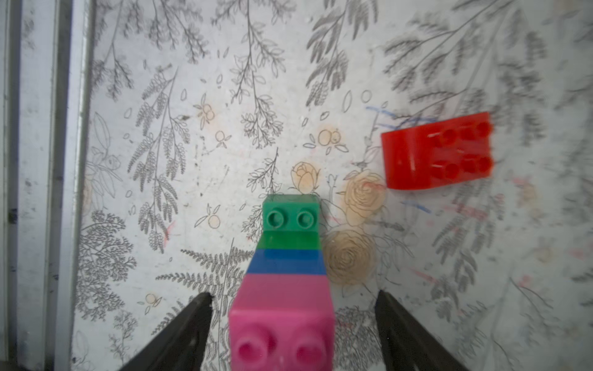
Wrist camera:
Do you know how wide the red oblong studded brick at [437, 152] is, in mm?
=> approximately 31 mm
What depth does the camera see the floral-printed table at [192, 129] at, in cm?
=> approximately 12.8 cm
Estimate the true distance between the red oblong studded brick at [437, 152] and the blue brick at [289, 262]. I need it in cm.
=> approximately 9.1 cm
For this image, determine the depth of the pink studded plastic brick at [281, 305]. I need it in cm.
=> approximately 6.3 cm
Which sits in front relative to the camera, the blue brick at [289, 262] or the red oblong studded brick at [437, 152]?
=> the blue brick
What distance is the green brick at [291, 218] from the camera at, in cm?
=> approximately 11.3 cm
